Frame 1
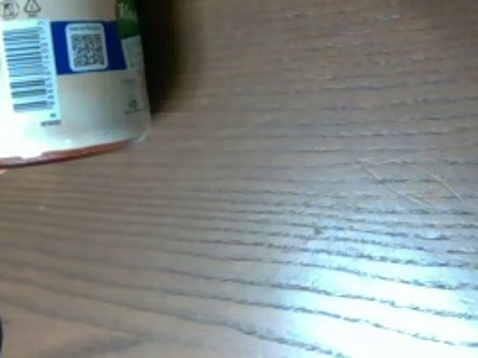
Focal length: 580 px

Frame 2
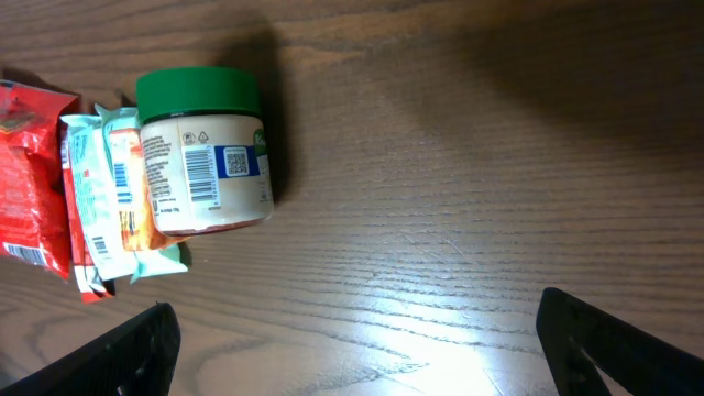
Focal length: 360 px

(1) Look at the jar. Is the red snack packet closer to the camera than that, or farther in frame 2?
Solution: Farther.
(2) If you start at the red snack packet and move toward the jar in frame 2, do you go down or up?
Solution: Up.
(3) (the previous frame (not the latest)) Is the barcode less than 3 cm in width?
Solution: Yes.
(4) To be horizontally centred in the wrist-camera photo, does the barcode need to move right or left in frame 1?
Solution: Right.
